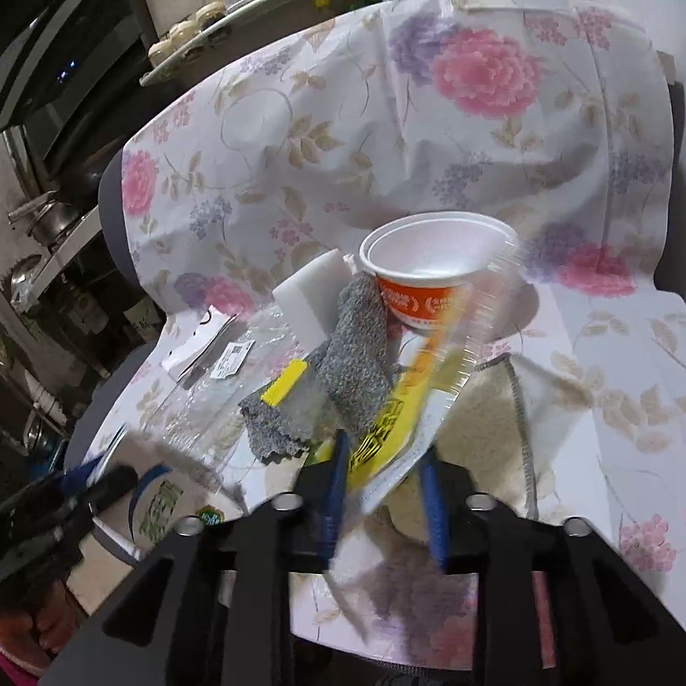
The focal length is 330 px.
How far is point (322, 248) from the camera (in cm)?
37.8
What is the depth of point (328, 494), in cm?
8.3
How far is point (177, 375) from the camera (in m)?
0.343
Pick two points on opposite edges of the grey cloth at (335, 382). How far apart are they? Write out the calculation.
Actual span ≈ 14.9 cm
Endpoints: (264, 462), (386, 326)
Span in pixels = √((386 - 264)² + (462 - 326)²) = 183 px
